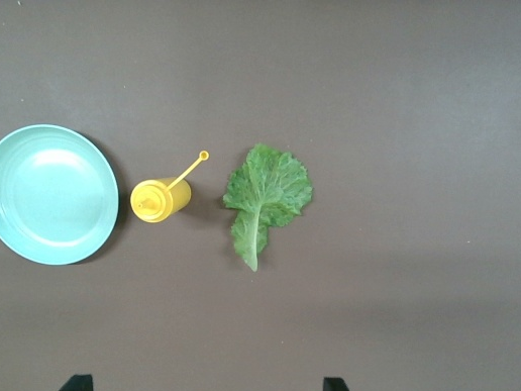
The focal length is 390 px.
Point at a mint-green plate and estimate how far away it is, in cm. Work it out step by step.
Pixel: (49, 191)
Opposite edges: (49, 125), (49, 264)
Apparent size = 264 − 125 = 139 px
Real size ≈ 19.8 cm
Depth = focal length × real size / apparent size = 390 × 19.8 / 139 = 55.6 cm
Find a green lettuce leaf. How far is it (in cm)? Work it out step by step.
Pixel: (270, 189)
Opposite edges: (232, 236), (293, 158)
Apparent size = √((293 − 232)² + (236 − 158)²) = 99 px
Real size ≈ 13.8 cm
Depth = focal length × real size / apparent size = 390 × 13.8 / 99 = 54.4 cm
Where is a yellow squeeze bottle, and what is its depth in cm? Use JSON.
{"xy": [158, 197], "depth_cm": 41.9}
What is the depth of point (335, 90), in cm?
53.5
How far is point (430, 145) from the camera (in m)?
0.546
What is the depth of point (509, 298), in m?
0.586
